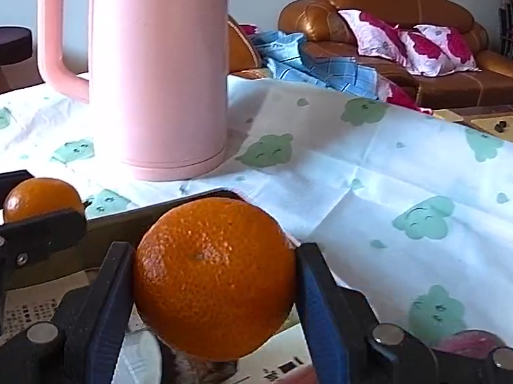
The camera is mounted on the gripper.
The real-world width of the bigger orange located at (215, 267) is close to 4.3 centimetres.
